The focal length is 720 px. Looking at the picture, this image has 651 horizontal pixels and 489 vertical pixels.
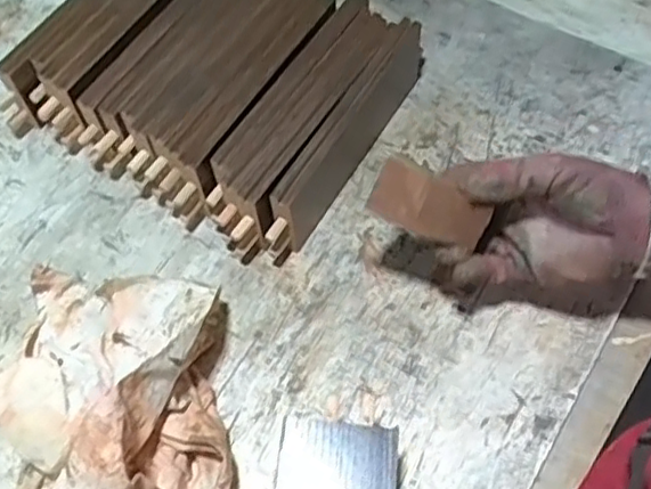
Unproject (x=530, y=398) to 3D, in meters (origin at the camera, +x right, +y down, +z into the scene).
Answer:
(0.132, 0.099, 0.460)

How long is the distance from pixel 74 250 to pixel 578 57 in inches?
16.87

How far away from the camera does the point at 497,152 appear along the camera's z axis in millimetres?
559

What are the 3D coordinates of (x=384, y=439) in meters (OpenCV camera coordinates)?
(0.037, 0.120, 0.442)

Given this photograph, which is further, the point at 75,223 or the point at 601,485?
the point at 75,223

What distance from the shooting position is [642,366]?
1.543 feet

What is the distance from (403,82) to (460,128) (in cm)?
6.2

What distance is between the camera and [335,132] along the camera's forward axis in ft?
1.611

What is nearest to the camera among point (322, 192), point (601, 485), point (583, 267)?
point (601, 485)

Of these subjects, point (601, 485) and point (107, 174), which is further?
point (107, 174)

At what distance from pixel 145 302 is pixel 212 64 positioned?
18.5 cm

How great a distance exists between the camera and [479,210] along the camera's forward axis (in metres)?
0.425

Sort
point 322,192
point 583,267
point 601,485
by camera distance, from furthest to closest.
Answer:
point 322,192, point 583,267, point 601,485

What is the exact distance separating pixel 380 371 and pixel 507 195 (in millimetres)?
145

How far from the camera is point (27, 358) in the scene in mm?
458

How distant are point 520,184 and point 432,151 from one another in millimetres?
163

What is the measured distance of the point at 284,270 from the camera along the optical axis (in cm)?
51.7

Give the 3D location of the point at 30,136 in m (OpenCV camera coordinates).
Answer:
(-0.242, -0.089, 0.587)

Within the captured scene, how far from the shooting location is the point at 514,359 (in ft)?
1.548

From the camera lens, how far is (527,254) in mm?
446

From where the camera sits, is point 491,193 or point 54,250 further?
point 54,250

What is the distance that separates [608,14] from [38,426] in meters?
0.555

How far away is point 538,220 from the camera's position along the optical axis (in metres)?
0.444
